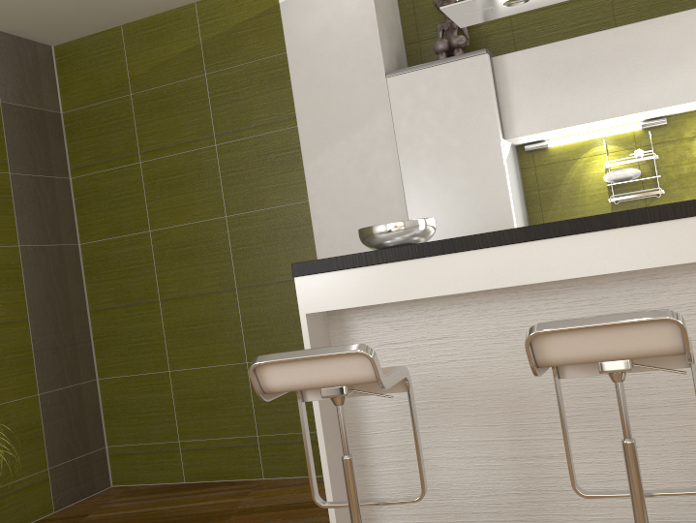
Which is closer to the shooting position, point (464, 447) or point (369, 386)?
point (369, 386)

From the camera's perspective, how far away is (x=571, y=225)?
9.46 ft

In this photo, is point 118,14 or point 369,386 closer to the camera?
point 369,386

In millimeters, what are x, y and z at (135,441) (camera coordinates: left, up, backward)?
(1283, -1082, -5135)

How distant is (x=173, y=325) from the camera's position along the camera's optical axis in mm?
5011

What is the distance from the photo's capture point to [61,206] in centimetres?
512

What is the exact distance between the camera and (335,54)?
4597 millimetres

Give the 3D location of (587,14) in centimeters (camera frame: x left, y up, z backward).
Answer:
(-126, 131, -459)

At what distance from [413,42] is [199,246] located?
1701mm

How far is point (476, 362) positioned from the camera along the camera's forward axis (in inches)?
127

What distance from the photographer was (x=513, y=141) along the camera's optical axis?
4.56 m

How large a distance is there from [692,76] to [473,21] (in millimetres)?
1309

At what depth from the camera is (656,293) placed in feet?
9.83

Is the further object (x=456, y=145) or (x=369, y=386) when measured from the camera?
(x=456, y=145)

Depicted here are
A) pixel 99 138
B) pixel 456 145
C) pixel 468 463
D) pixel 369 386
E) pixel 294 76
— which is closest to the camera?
pixel 369 386

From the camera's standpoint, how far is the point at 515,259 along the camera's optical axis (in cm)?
296

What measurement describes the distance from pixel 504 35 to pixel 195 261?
2.15 metres

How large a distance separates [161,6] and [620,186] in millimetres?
2732

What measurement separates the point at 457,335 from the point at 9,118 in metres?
3.02

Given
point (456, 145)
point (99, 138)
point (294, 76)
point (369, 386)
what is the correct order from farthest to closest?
point (99, 138) > point (294, 76) > point (456, 145) > point (369, 386)

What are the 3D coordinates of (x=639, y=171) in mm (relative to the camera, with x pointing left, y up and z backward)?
(-1472, 454, -4423)

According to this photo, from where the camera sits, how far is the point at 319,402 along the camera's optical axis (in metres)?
3.24

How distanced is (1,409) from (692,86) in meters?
3.81
